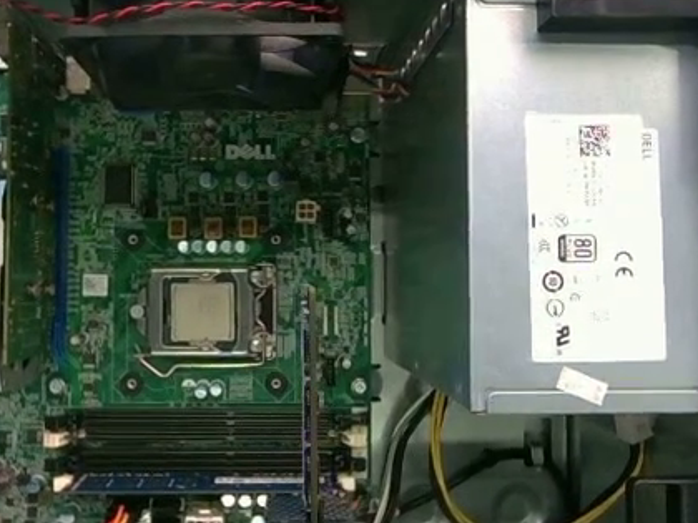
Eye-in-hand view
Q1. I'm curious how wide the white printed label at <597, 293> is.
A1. That'd be about 42 mm.

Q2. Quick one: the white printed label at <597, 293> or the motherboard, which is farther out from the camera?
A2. The motherboard, it's more distant.

